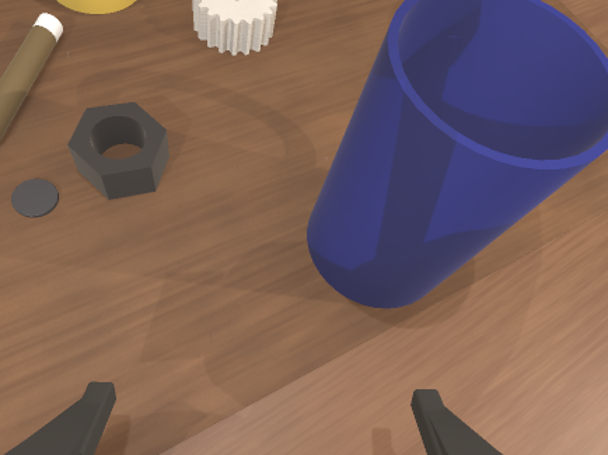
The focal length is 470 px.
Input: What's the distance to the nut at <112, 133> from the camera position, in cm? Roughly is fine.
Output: Close to 23 centimeters.
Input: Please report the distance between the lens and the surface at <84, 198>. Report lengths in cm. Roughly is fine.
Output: Around 22 centimeters.
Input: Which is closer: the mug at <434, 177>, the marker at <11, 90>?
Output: The mug is nearer.
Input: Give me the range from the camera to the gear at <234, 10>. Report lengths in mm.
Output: Looks like 268 millimeters.
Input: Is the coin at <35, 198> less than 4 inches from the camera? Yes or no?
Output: No
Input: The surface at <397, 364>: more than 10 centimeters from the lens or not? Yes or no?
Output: Yes
